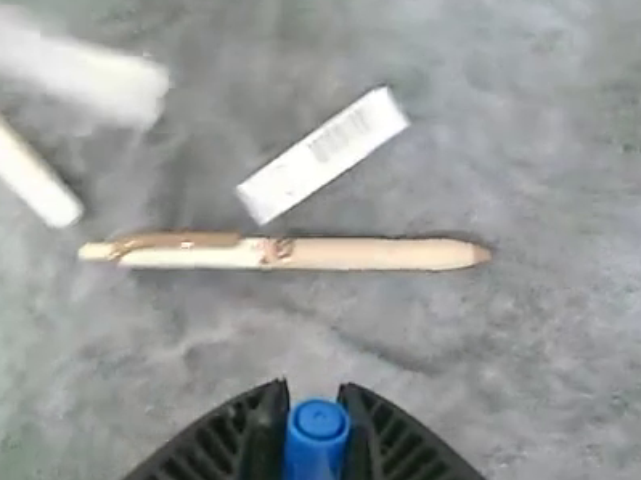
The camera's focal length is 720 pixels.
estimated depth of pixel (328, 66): 25.4 cm
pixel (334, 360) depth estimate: 26.4 cm
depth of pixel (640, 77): 23.9 cm
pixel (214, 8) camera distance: 25.9 cm
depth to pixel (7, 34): 27.1 cm
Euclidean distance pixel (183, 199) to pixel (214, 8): 6.7 cm
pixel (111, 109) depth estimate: 26.8 cm
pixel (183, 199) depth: 26.7 cm
